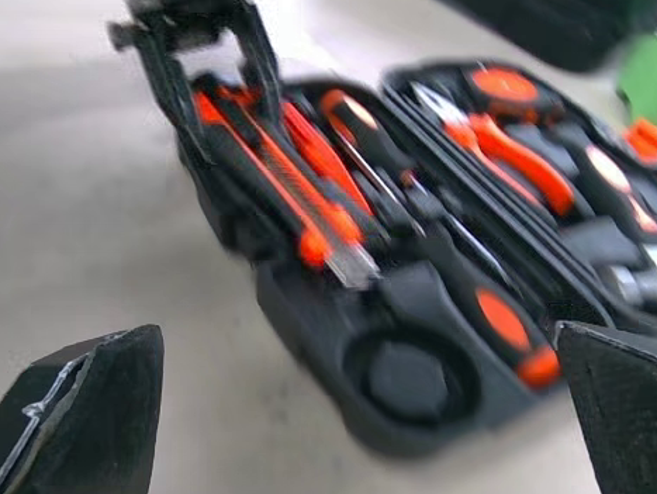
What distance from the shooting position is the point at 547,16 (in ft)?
1.509

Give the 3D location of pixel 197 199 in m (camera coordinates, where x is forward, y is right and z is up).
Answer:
(0.294, -0.070, 0.025)

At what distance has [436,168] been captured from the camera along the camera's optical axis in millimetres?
316

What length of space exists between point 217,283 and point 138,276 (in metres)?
0.036

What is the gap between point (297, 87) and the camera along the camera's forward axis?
0.347m

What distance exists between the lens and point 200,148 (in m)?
0.282

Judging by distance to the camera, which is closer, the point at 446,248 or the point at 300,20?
the point at 446,248

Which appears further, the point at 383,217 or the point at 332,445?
the point at 383,217

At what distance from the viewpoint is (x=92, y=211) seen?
0.894ft

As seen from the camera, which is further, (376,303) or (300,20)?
(300,20)

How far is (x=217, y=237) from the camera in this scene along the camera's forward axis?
275 mm

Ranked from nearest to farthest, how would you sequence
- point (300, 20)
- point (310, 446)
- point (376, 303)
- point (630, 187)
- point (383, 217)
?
point (310, 446) → point (376, 303) → point (383, 217) → point (630, 187) → point (300, 20)

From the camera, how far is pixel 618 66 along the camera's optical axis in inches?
19.23

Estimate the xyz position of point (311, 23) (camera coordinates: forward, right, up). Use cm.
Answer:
(46.1, -1.4, 18.1)

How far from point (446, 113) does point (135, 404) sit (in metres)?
0.312

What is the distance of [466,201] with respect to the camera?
30.4 centimetres

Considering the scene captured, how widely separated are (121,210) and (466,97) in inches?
9.32

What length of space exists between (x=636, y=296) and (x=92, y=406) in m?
0.275

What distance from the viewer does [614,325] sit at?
0.830 feet

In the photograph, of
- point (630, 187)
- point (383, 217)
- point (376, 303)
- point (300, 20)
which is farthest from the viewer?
point (300, 20)

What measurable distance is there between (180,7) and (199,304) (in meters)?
0.146

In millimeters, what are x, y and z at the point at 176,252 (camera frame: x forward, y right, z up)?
(265, -73, -3)

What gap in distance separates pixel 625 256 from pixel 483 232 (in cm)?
7.4
